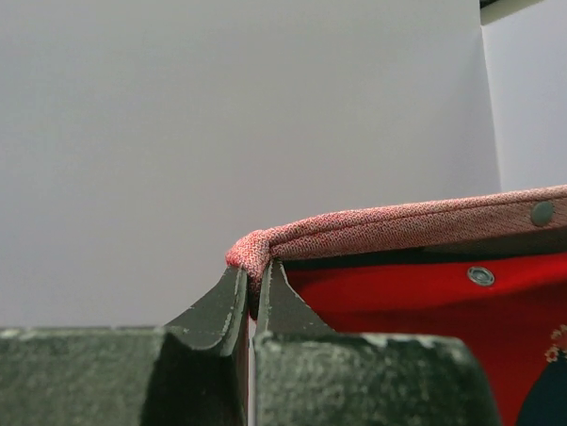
Need the closer of point (347,271) and point (230,320) to the camera. -> point (230,320)
Between point (391,351) and the pink hem at pixel (400,223), which is nearer the lens? -> point (391,351)
Estimate how far from the lens point (64,385) is. -> ~2.9cm
the depth at point (264,317)? -> ~8.3cm
Order point (508,169) and point (361,273) by distance to the camera: which is closest? -> point (361,273)
dist the pink hem at pixel (400,223) to point (230,320)? -> ~9.8cm
Roughly how far is point (264,317) from point (347,271) in the actual scene? -> ~10.0cm
